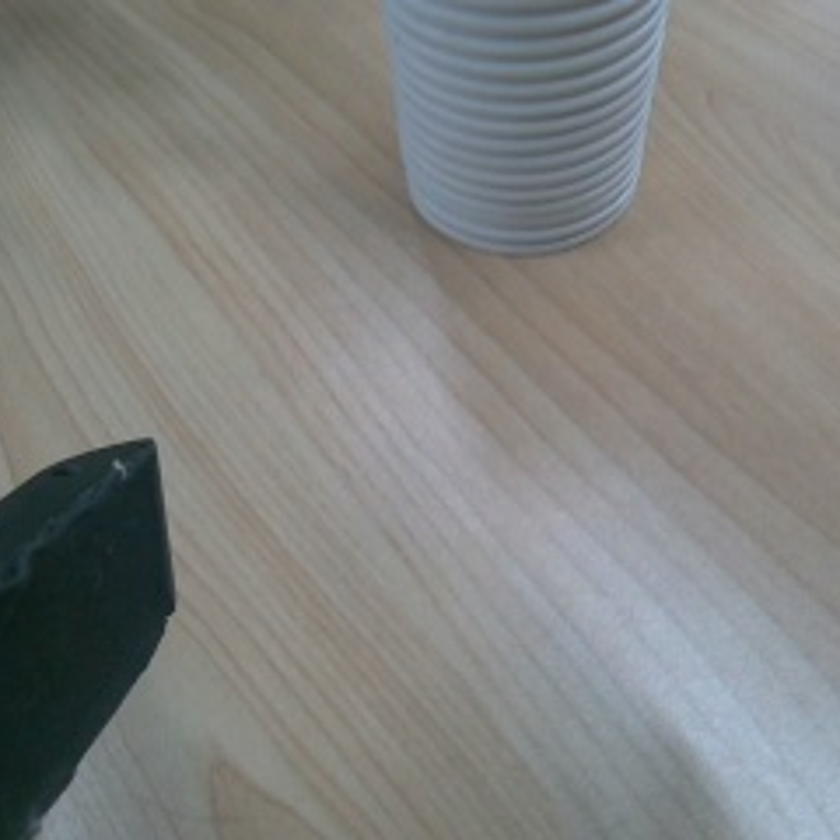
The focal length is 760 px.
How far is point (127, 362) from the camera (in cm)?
21.0
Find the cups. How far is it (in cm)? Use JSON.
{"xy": [526, 120], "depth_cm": 18.2}
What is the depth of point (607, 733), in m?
0.153
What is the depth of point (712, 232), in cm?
22.4
